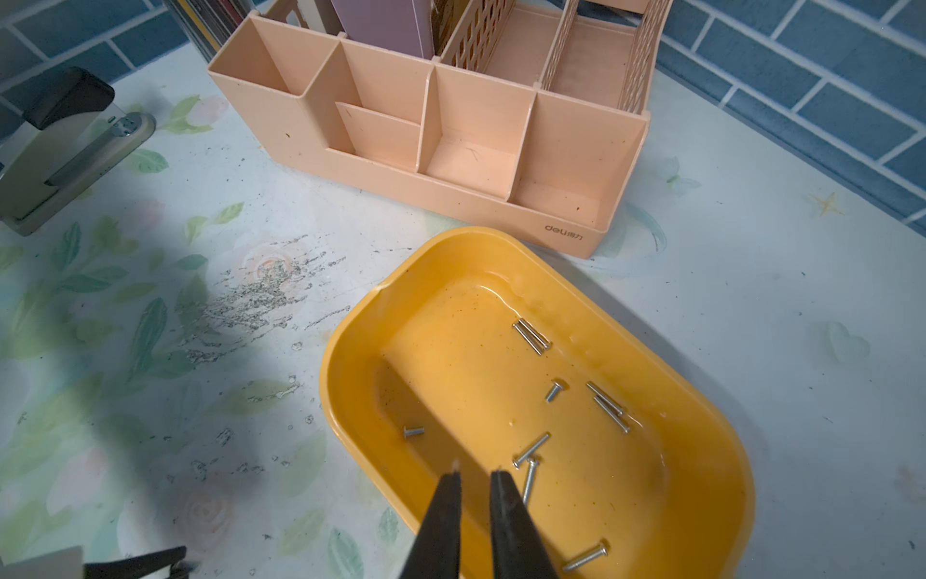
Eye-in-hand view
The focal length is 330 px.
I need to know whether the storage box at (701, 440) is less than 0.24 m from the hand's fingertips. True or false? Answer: true
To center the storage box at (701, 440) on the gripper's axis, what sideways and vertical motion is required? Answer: right 0.149 m / down 0.081 m
